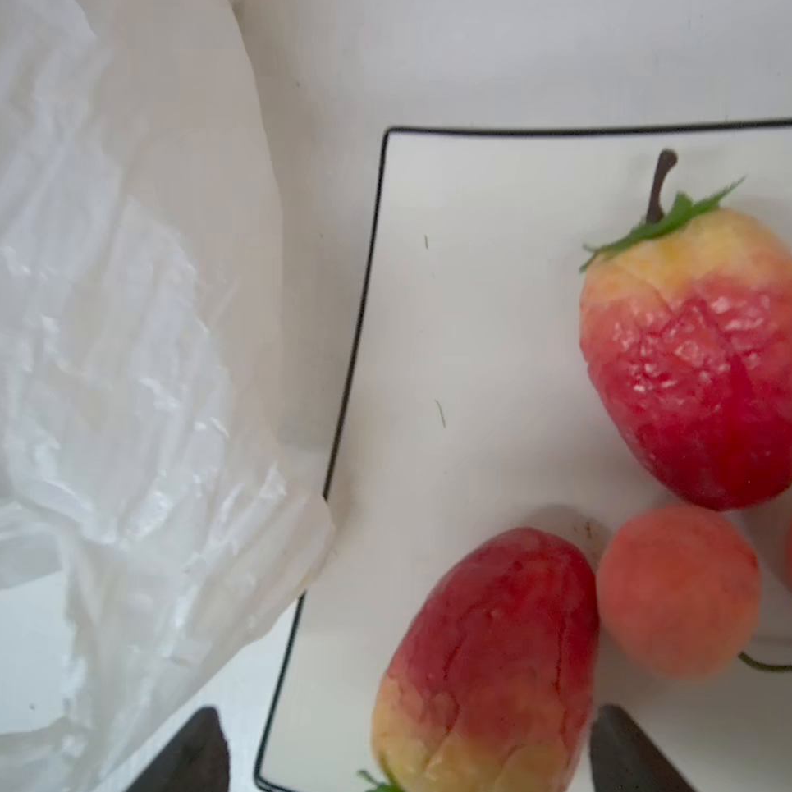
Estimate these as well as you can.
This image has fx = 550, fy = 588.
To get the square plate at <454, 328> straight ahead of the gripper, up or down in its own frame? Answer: Up
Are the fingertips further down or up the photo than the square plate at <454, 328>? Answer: Down
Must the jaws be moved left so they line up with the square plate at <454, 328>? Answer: No
